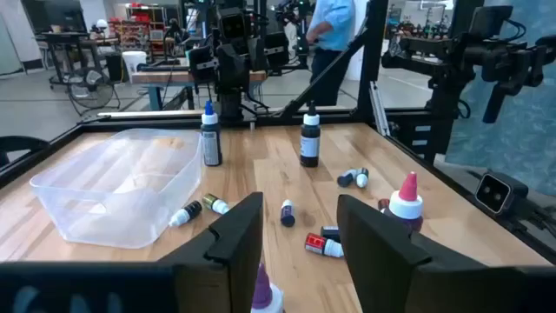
If y increases upward from the bottom of the image, is the y of the bottle near (209, 117) minus the y of the white cap near (406, 209) positive or negative?
=> positive
If this photo were mirrored horizontally, on which side of the gripper would the white cap near (406, 209) appear, left or right?
=> left
Is the white cap near (406, 209) most distant from the right or left edge of the photo?
=> left
Scrolling through this picture from its lower end, which of the white cap near (406, 209) or the bottle near (209, 117) do you come across first?
=> the white cap
Is it true that the white cap near (406, 209) is closer to the camera than the bottle near (209, 117)?
=> yes
